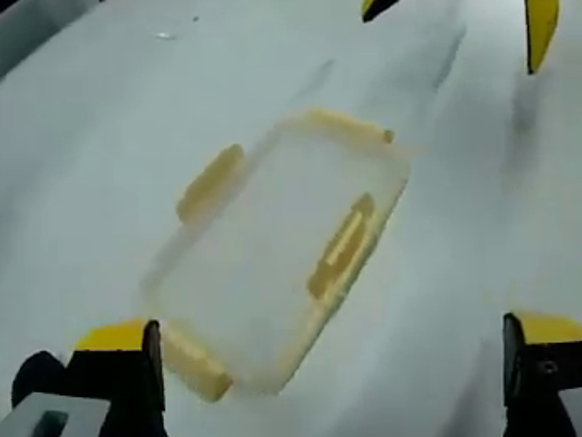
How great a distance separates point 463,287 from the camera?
169mm

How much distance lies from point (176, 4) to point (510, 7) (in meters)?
0.562

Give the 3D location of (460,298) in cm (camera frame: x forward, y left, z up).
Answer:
(16.6, -8.7, -4.5)

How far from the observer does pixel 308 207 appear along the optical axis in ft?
0.725

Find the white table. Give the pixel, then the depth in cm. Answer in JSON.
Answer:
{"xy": [126, 91], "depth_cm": 37.1}

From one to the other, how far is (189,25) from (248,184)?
1.159 ft

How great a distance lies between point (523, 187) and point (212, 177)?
0.654 feet

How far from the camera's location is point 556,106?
0.720 ft

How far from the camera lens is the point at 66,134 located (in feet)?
1.148

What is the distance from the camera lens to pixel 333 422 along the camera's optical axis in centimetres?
14.8

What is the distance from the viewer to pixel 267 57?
1.121 ft

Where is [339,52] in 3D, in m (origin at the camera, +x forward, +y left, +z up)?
(0.319, -0.046, 0.164)

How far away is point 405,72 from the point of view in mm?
280

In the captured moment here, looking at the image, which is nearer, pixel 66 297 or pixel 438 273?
pixel 438 273

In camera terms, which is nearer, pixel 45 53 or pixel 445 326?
pixel 445 326

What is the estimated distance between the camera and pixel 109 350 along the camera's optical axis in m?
0.083

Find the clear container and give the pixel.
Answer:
(278, 249)

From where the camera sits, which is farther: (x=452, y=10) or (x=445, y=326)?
(x=452, y=10)
